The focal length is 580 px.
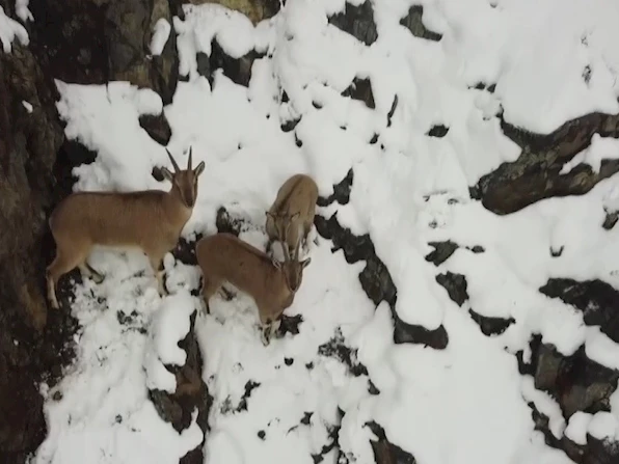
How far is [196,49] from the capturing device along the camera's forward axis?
23.9ft

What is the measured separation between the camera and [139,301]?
21.6 ft

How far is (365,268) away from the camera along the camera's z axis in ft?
23.9

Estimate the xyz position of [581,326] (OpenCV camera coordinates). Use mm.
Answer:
(3065, 1067, 6541)

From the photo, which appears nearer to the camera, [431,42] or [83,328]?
[83,328]

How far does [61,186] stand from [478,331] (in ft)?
16.9

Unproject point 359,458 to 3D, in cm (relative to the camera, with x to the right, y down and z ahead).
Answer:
(58, 260, 663)

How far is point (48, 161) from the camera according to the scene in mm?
6303

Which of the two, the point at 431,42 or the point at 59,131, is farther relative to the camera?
the point at 431,42

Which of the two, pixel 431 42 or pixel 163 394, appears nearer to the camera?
pixel 163 394

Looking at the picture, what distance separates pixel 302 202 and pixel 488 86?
289 centimetres

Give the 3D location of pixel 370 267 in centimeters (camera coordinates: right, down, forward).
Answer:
(76, 44, 724)

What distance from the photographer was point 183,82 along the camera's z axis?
7.30m

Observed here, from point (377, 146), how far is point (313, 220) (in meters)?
1.30

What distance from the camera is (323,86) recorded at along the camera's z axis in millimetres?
7583

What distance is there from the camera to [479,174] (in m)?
7.26

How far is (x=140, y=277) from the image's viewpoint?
265 inches

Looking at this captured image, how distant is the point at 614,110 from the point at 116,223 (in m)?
5.88

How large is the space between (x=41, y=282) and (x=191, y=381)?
196 centimetres

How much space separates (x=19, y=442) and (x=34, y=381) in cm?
59

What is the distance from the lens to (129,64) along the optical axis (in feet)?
22.6
